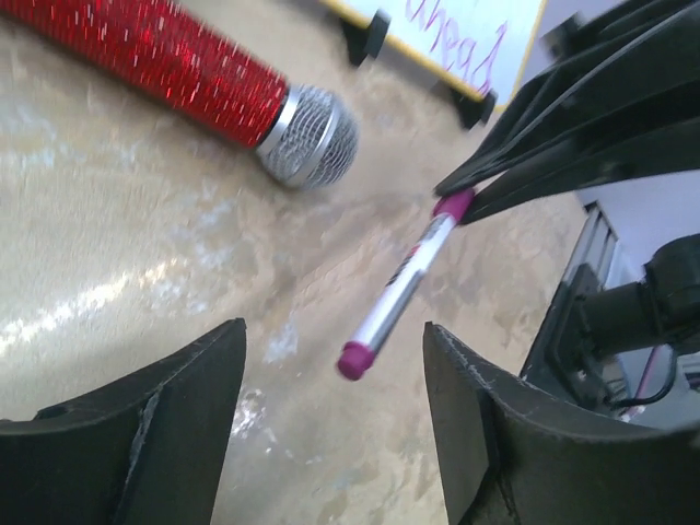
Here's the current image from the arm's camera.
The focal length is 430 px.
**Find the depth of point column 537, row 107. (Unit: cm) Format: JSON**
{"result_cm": 20.0}

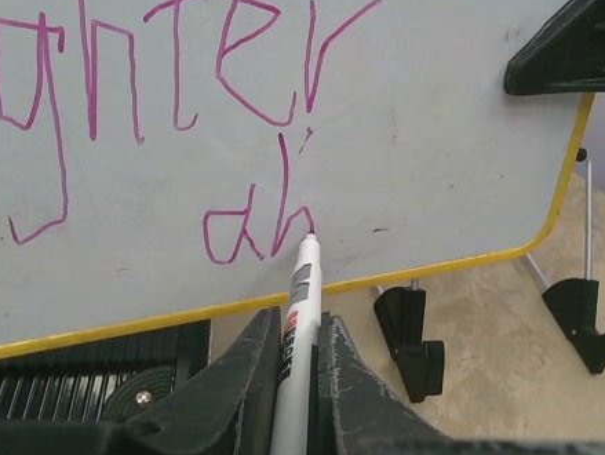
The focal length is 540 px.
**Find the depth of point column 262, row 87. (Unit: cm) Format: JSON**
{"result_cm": 17.4}

